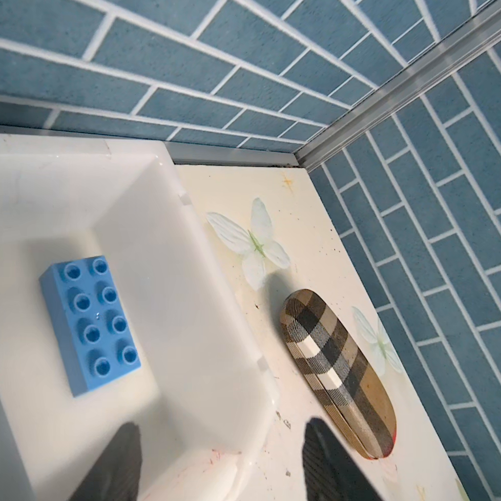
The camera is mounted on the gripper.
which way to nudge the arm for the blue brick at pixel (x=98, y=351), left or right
left
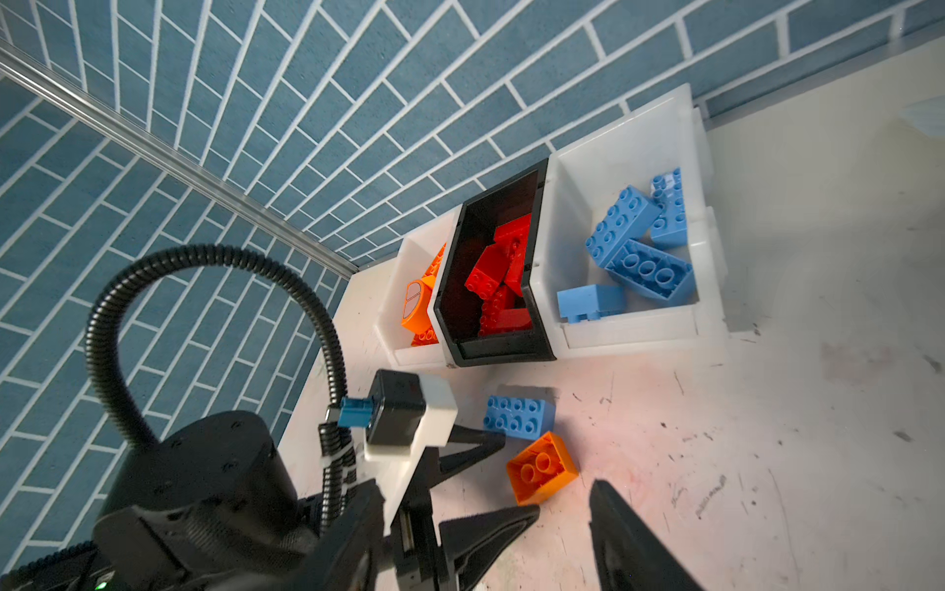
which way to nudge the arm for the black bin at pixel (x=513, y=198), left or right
right
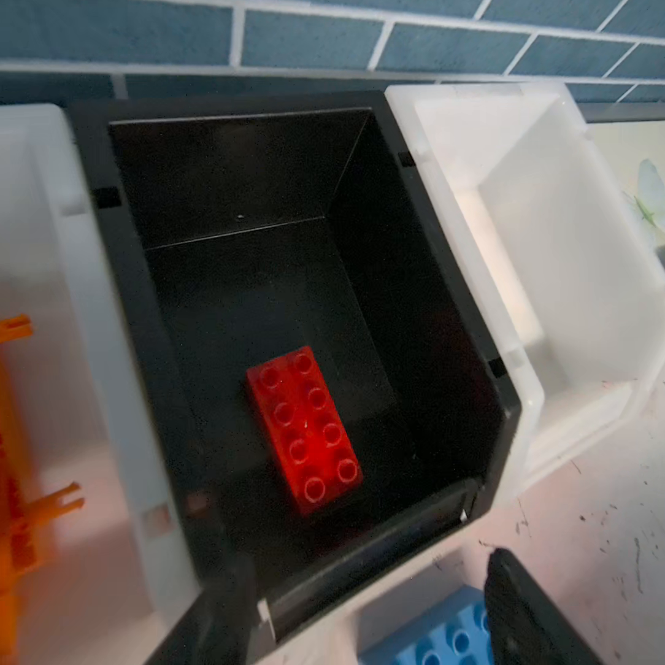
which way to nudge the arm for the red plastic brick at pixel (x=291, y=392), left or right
left
